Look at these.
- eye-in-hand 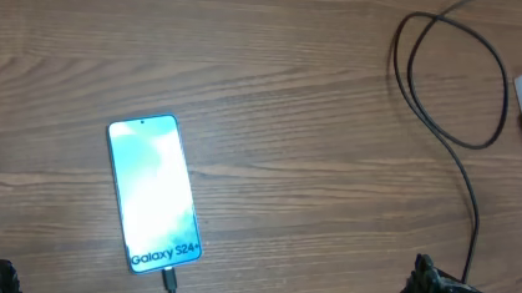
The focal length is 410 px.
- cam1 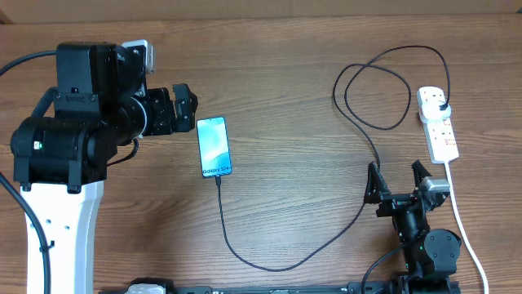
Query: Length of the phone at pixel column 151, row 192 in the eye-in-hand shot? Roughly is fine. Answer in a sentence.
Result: The span of the phone at pixel column 151, row 192 in the eye-in-hand shot along its longest direction is 155 millimetres.
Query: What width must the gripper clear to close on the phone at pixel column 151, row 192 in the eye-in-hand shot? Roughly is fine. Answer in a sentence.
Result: The width of the phone at pixel column 151, row 192 in the eye-in-hand shot is 76 millimetres.
